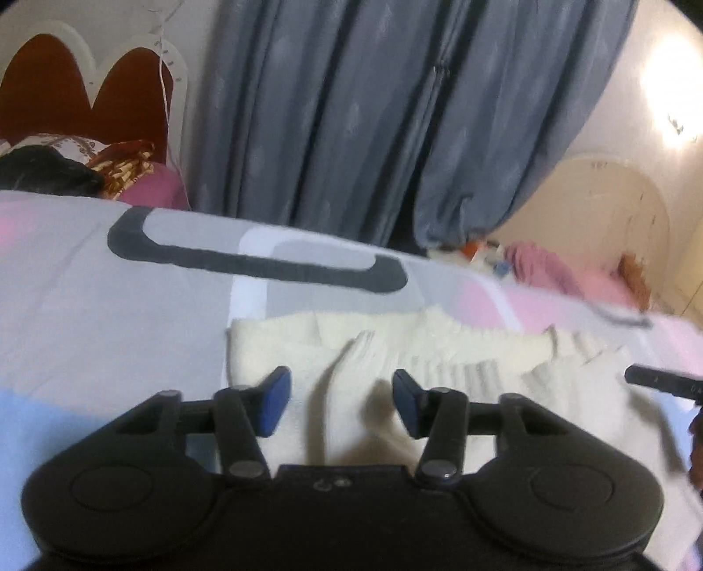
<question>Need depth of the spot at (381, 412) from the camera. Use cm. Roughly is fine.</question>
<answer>15 cm</answer>
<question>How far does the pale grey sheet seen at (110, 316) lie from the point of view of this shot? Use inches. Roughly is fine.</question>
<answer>6 in</answer>
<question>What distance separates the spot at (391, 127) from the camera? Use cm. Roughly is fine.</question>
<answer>99 cm</answer>
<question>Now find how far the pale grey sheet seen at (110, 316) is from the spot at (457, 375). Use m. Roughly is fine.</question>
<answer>0.21 m</answer>
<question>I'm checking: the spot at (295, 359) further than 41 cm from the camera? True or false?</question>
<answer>False</answer>
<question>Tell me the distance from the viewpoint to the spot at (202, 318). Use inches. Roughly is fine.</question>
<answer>7 in</answer>
